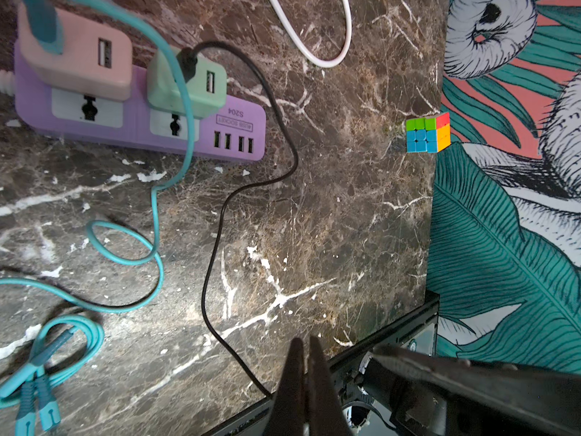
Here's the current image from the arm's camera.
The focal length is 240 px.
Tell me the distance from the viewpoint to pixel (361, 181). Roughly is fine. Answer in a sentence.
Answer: It's about 38 cm away.
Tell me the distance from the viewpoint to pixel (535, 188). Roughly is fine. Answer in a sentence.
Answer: It's about 45 cm away.
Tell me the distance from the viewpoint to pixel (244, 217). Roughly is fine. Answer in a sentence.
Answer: It's about 26 cm away.
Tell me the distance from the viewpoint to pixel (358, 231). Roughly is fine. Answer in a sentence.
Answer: It's about 38 cm away.
